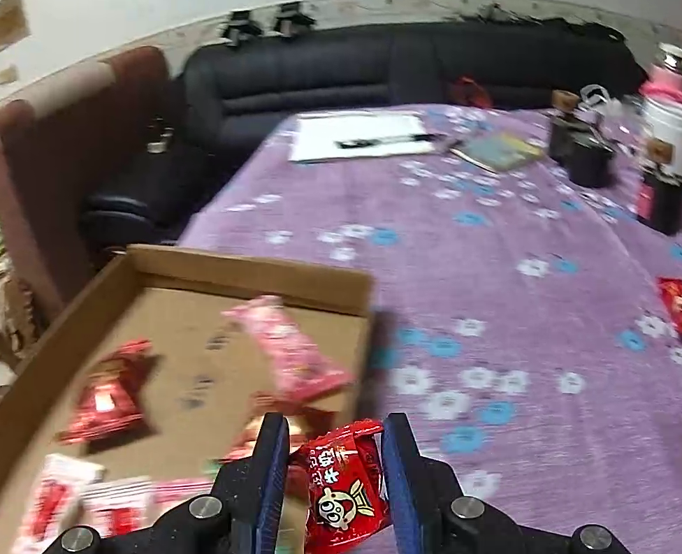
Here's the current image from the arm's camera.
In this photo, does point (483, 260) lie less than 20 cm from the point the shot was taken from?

No.

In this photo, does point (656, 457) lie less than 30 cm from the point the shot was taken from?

Yes.

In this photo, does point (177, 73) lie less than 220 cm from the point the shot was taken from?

Yes.

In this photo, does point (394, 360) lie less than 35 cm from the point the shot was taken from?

Yes.

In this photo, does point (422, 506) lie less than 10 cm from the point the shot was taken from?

Yes.

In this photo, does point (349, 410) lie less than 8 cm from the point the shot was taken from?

No.

